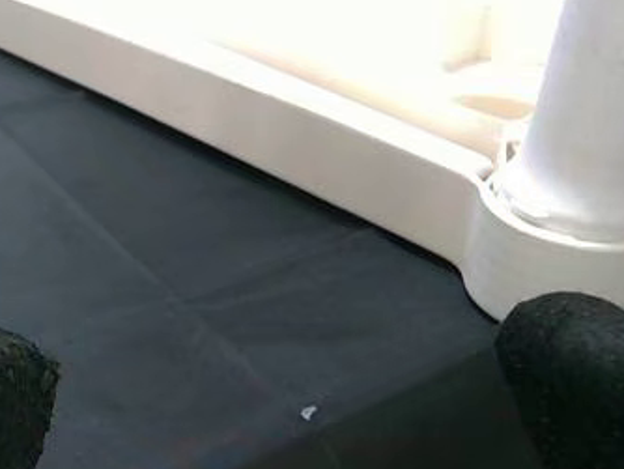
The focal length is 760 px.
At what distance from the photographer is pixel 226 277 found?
254 millimetres

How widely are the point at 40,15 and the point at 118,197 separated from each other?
0.184 metres

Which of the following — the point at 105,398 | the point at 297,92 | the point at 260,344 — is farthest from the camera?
the point at 297,92

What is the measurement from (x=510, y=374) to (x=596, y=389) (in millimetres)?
20

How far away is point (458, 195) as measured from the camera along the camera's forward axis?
268mm

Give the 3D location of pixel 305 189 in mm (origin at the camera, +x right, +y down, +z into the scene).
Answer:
(-3, -19, 319)

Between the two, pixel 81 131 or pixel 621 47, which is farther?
pixel 81 131

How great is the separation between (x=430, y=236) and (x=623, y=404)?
202 millimetres

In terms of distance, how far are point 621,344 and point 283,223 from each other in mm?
214

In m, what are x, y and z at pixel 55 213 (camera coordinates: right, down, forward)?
(-0.098, -0.009, 0.282)

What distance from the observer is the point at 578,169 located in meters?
0.230

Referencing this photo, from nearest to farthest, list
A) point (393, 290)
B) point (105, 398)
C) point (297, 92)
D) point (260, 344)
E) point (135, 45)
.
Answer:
point (105, 398), point (260, 344), point (393, 290), point (297, 92), point (135, 45)

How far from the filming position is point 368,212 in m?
0.298

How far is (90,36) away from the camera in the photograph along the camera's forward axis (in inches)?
15.59

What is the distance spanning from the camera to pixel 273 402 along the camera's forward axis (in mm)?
203

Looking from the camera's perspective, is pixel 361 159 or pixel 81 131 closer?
pixel 361 159

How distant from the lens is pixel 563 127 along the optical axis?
0.759 ft

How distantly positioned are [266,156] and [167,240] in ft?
0.246

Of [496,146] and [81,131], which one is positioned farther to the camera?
[81,131]

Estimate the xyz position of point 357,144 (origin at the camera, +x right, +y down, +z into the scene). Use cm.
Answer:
(1.7, -3.5, 29.8)

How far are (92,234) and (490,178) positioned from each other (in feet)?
0.461

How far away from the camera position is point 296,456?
0.192 metres

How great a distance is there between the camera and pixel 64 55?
0.412 m
